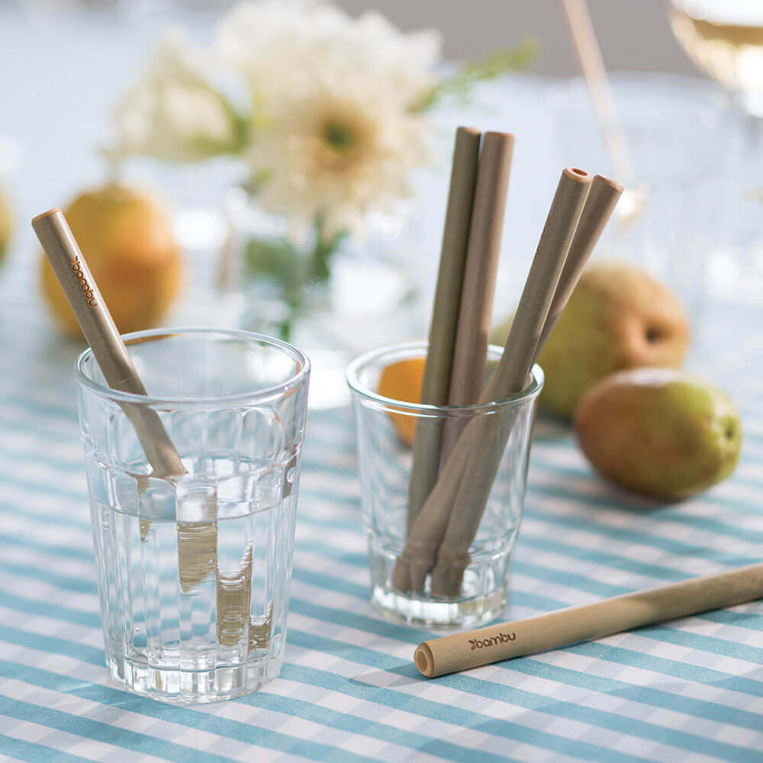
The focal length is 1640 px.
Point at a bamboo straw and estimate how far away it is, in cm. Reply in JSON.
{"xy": [511, 381], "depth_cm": 52.6}
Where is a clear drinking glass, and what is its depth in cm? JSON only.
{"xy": [194, 518], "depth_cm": 49.9}
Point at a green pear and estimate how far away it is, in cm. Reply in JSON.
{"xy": [658, 431], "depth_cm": 62.9}
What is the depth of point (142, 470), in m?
0.500
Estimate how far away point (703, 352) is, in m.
0.793
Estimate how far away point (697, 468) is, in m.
0.626
